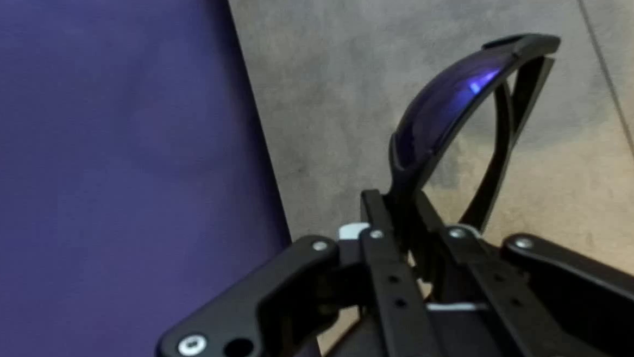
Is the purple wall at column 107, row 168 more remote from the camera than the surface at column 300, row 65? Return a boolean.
false
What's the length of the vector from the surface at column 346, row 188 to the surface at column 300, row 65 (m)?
0.105 m
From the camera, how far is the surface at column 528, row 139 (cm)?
24.6 cm
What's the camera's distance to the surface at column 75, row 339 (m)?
0.224 m
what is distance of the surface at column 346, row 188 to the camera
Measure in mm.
303 mm
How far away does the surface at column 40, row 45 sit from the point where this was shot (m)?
0.237 m
